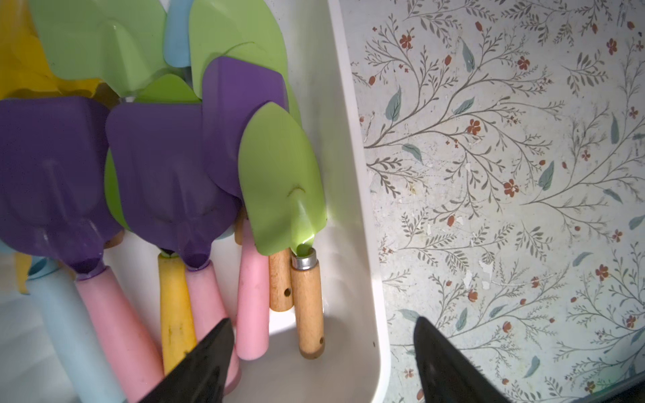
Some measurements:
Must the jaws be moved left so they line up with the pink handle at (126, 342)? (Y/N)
Y
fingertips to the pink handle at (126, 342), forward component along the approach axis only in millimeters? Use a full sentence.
The forward distance from the fingertips along the gripper's pointing direction to the pink handle at (126, 342) is 30 millimetres.
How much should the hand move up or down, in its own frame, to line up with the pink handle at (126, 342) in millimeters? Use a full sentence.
In the gripper's frame, the pink handle at (126, 342) sits relative to its pointing line, up or down, at 55 millimetres down.
